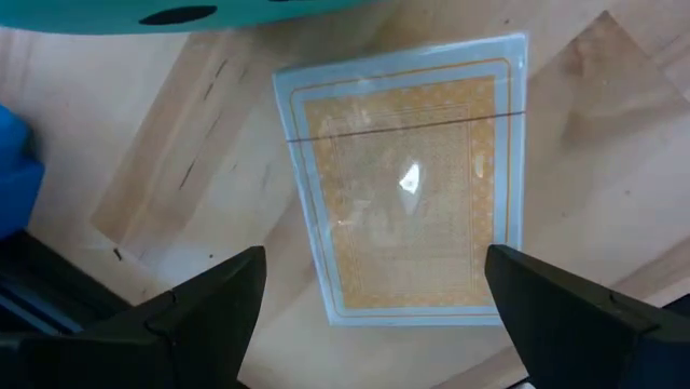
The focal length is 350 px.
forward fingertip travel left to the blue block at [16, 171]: 0.038 meters.
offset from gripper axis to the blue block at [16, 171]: Left: 0.144 meters, up: 0.017 meters.
